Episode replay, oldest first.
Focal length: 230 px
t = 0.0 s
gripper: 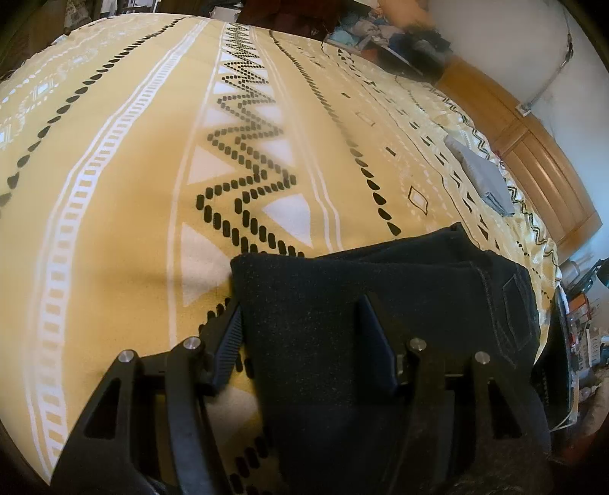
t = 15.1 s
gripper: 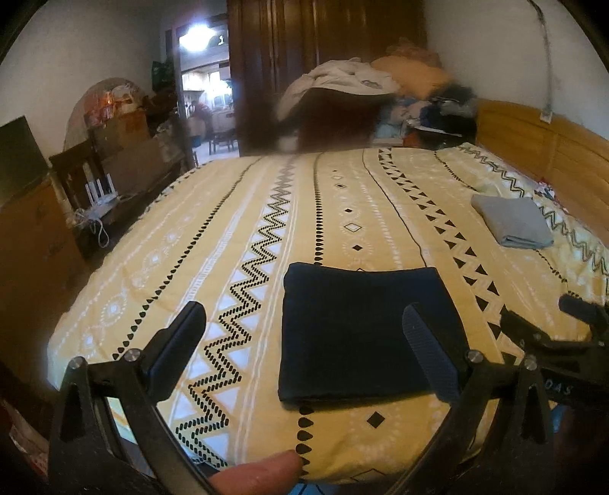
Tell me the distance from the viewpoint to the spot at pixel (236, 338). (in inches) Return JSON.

{"answer_in": 13.1}

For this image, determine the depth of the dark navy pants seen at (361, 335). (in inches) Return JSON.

{"answer_in": 11.8}

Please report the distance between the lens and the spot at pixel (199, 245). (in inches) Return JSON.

{"answer_in": 21.5}

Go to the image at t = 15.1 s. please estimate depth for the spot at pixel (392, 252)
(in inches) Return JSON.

{"answer_in": 20.3}

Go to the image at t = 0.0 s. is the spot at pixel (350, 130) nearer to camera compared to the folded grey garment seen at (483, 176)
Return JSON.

{"answer": true}

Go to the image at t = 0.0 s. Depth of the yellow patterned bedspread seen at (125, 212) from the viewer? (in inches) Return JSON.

{"answer_in": 3.5}

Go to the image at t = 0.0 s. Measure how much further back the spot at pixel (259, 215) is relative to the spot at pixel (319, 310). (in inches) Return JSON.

{"answer_in": 1.0}

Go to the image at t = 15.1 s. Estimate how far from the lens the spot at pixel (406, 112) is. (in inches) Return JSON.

{"answer_in": 55.5}

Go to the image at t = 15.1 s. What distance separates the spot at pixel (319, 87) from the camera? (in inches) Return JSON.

{"answer_in": 55.7}

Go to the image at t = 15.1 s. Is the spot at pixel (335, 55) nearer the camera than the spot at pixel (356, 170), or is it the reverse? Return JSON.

{"answer": "spot at pixel (356, 170)"}

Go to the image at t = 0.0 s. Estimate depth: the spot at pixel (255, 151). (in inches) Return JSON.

{"answer_in": 6.2}

